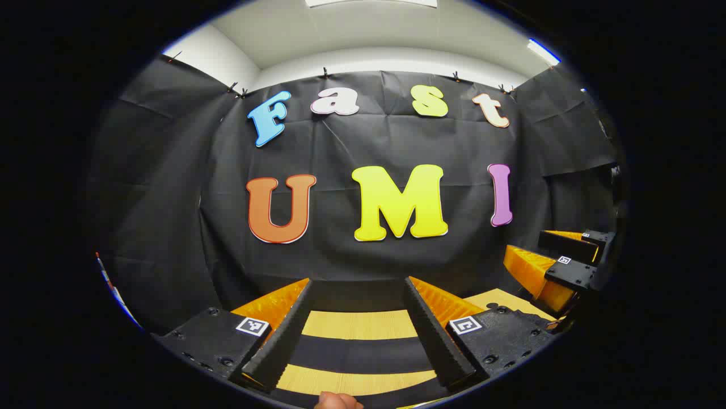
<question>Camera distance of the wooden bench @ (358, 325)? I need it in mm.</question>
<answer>That's 497 millimeters.</answer>
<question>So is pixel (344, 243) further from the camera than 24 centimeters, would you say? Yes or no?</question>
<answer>yes</answer>
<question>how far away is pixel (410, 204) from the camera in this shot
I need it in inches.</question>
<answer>23.9 inches from the camera.</answer>
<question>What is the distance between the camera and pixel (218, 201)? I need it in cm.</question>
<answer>Maybe 60.6 centimeters.</answer>
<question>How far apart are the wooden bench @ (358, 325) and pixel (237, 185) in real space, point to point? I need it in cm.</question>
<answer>Around 75.6 centimeters, point to point.</answer>
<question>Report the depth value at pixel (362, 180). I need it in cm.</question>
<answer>That's 60.8 centimeters.</answer>
